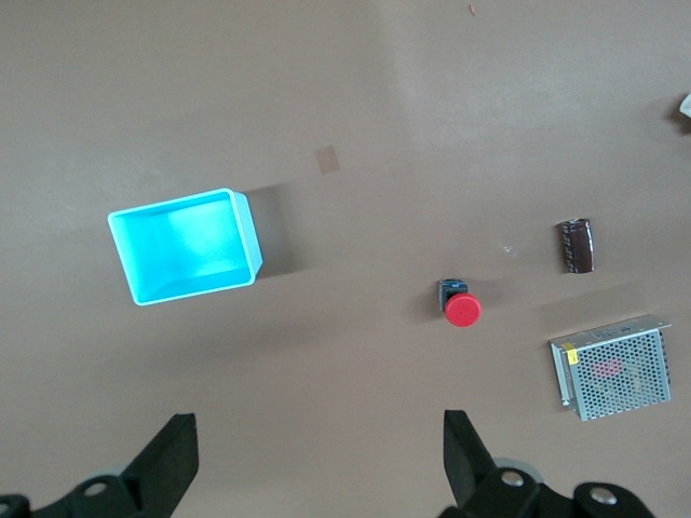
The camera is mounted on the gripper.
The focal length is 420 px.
<question>Planning a pinch grasp on the red cap: how wide is it in meters? Leave out the unit.</question>
<answer>0.039</answer>
